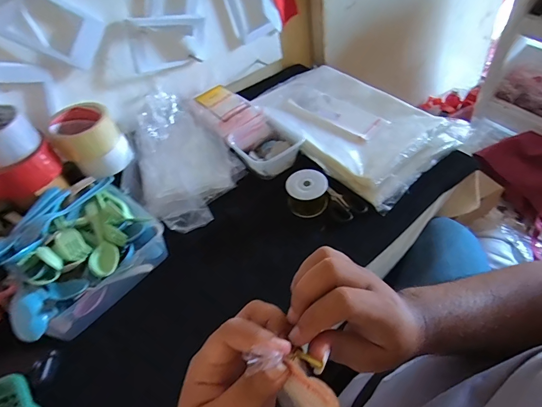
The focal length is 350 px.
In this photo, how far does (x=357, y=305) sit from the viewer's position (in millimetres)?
227

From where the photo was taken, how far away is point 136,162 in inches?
26.50

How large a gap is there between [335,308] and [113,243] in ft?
1.311

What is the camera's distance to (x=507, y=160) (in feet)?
3.511

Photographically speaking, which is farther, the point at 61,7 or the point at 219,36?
the point at 219,36

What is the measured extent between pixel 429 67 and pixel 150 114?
5.640 feet

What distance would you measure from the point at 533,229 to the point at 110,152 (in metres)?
1.204

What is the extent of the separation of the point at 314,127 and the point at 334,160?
111 millimetres

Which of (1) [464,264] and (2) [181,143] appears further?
(2) [181,143]

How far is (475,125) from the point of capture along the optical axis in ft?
4.254

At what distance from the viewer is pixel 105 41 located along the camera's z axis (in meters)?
0.641

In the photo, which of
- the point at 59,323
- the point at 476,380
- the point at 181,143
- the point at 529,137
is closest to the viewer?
the point at 476,380

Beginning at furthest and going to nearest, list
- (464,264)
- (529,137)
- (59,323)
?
(529,137)
(464,264)
(59,323)

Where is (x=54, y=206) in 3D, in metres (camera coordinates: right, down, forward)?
(-0.329, 0.004, 0.581)

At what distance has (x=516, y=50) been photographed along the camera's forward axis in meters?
1.176

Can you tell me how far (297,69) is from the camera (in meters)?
0.931

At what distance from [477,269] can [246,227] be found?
413mm

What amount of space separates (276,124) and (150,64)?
0.255 m

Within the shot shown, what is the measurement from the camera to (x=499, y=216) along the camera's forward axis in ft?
3.513

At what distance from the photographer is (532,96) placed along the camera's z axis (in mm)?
1138

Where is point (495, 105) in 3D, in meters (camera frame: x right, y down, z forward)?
(0.891, -0.386, 1.291)

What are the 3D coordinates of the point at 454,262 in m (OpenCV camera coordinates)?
(0.326, 0.103, 0.590)

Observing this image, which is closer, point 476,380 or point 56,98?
point 476,380
